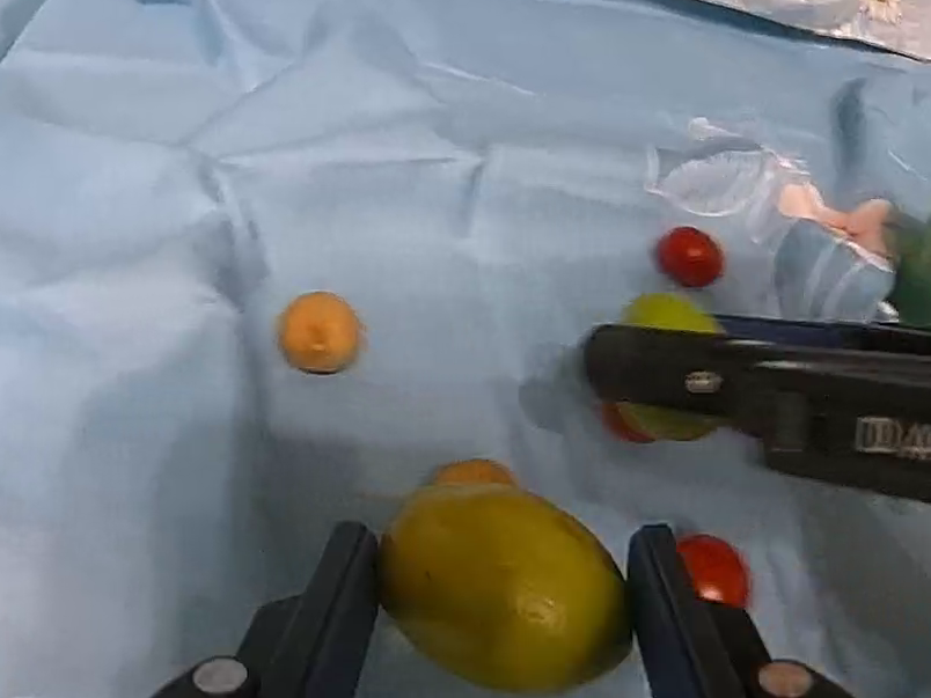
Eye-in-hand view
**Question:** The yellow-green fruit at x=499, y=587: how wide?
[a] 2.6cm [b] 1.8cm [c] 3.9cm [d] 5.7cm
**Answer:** c

